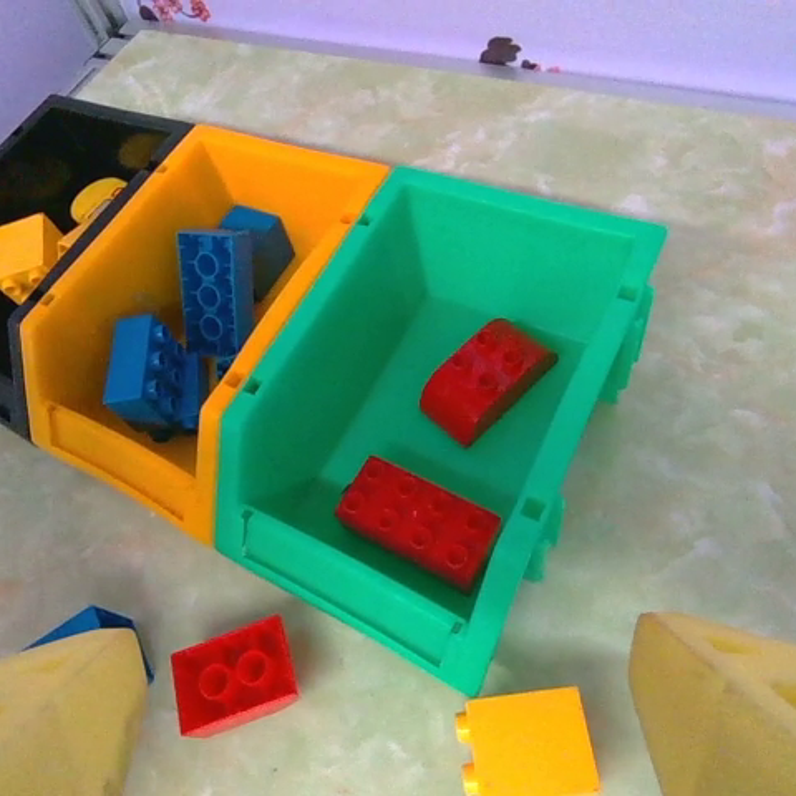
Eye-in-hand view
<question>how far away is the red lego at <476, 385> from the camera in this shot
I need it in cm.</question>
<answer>28.7</answer>
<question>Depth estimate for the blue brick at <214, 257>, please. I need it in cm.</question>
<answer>32.2</answer>
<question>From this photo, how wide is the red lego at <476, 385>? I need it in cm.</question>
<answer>3.5</answer>
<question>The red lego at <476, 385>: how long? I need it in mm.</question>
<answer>58</answer>
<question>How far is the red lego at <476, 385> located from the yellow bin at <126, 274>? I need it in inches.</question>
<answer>7.1</answer>
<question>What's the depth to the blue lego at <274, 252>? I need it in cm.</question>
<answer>36.4</answer>
